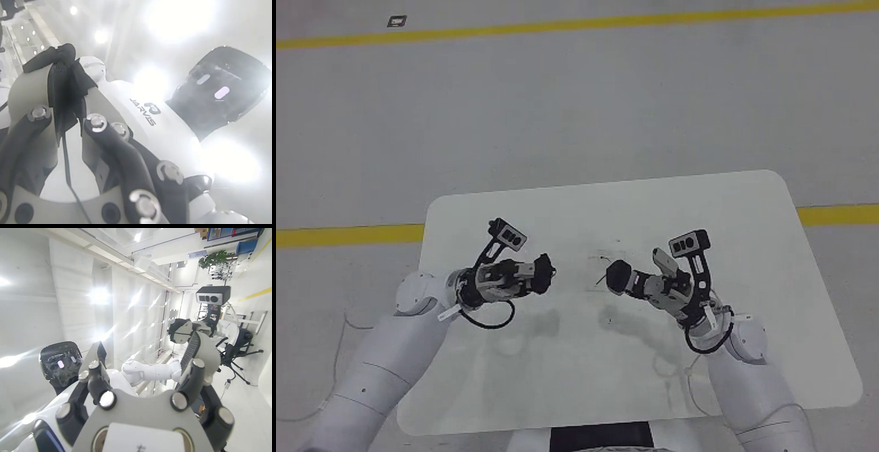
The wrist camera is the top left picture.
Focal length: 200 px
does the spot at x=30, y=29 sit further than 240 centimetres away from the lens yes
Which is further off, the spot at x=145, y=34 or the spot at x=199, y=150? the spot at x=145, y=34
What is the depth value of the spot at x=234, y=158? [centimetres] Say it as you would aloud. three hundred eighty-one centimetres
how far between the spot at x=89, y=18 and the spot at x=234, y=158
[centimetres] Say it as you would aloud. four hundred seventeen centimetres
